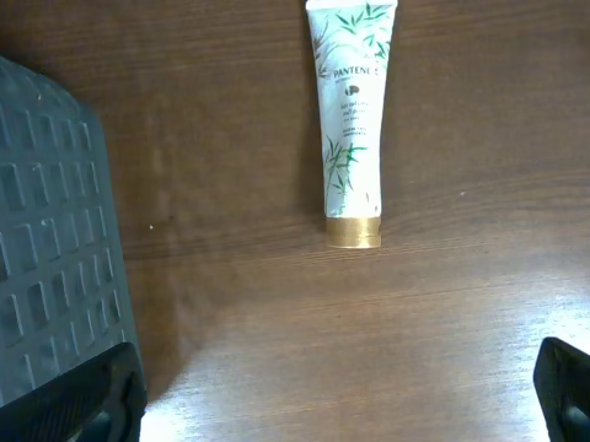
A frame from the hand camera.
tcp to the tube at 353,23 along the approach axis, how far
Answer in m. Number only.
0.300
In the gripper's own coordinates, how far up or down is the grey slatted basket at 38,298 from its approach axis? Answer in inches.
down by 3.1
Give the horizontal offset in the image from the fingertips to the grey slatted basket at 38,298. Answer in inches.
left by 7.3
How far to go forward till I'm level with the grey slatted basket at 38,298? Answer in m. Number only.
0.126
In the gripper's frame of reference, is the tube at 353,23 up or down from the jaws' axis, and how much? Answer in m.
up by 0.075
